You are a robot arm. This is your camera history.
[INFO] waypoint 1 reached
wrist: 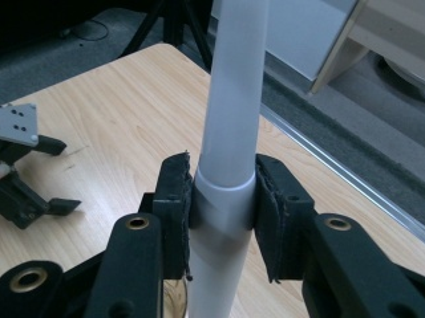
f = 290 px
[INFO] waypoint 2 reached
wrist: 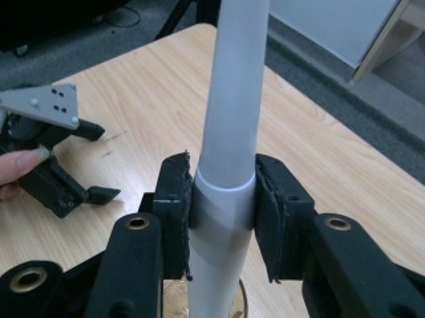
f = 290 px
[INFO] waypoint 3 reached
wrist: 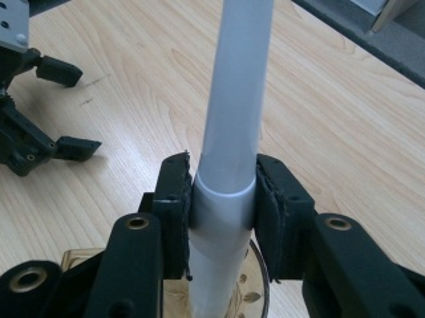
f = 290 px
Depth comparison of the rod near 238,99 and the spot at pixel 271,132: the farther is the spot at pixel 271,132.
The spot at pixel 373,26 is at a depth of 1.24 m.
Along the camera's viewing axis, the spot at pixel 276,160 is 0.10 m out.
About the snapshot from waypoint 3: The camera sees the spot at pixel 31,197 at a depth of 0.25 m.
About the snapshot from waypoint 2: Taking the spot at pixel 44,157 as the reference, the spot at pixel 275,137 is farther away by 0.15 m.
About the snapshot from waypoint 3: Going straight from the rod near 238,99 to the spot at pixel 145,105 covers 0.24 m.
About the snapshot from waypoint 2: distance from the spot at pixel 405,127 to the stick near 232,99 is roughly 1.43 m
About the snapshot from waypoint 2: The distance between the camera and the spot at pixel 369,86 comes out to 1.38 m.
